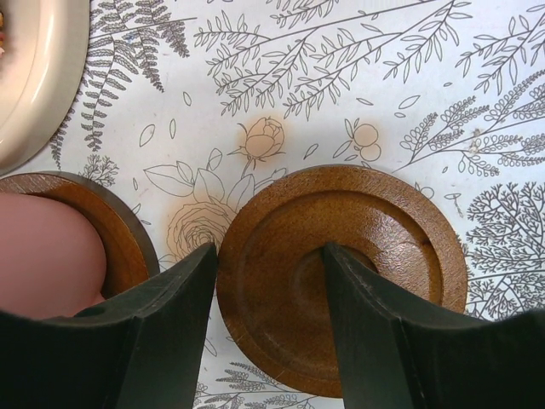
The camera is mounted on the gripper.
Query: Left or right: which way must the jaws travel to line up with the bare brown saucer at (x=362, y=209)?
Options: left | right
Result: right
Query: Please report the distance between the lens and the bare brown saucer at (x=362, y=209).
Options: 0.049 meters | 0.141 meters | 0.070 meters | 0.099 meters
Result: 0.141 meters
